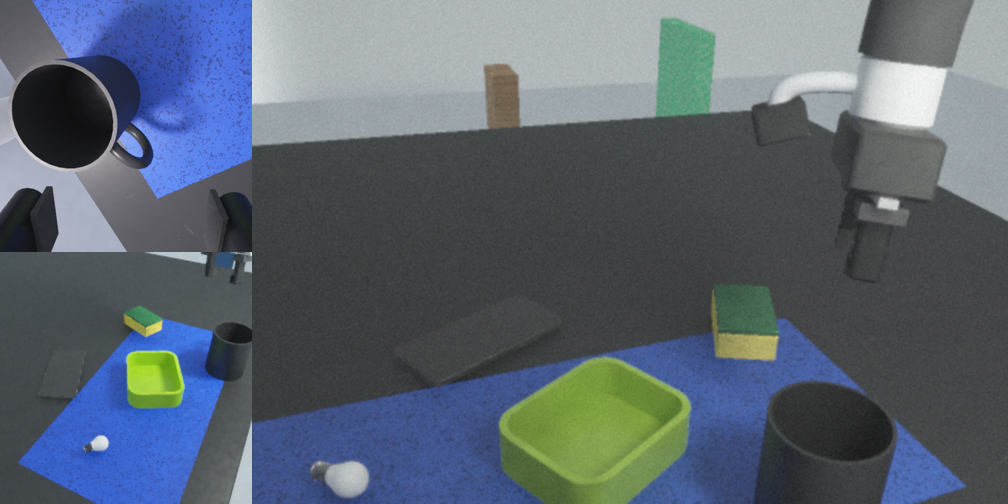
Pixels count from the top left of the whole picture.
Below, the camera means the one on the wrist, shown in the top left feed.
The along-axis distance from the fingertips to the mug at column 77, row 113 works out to 7.5 inches.
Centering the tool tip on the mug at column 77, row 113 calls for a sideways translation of 2.7 inches left.
